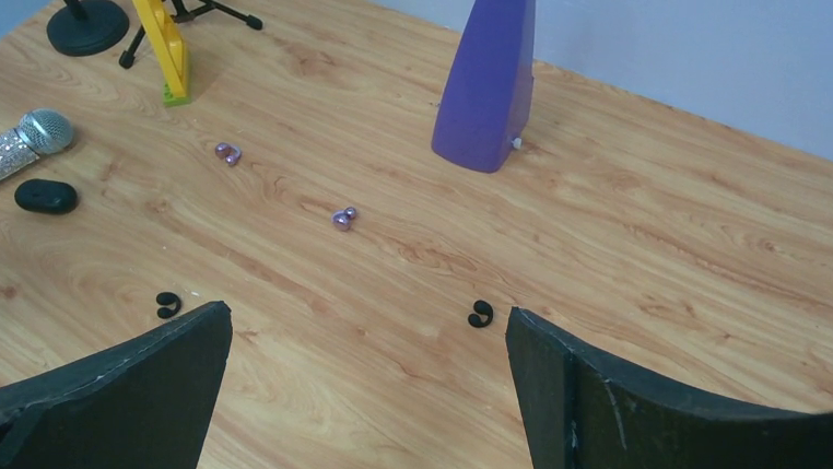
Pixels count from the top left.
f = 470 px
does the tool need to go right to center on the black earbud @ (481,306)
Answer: yes
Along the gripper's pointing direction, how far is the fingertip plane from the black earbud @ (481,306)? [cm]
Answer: approximately 17.6 cm
